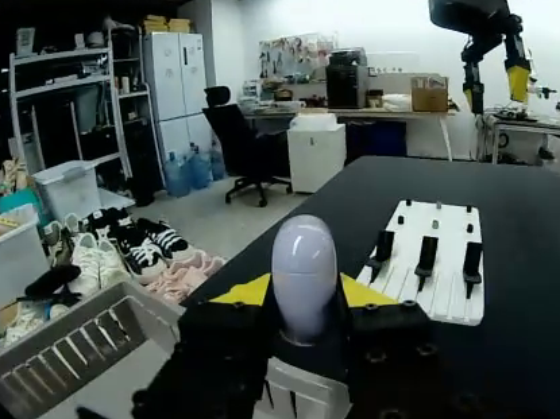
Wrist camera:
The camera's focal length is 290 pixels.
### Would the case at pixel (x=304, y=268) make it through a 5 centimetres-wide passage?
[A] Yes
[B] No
A

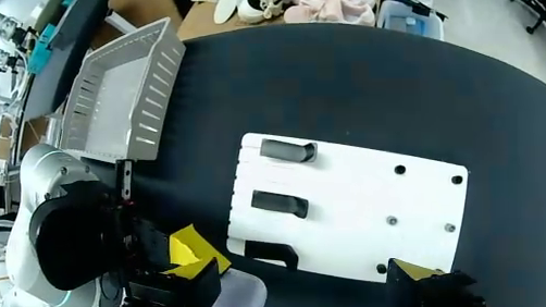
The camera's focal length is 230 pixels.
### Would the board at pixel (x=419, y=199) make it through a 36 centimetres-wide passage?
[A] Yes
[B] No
A

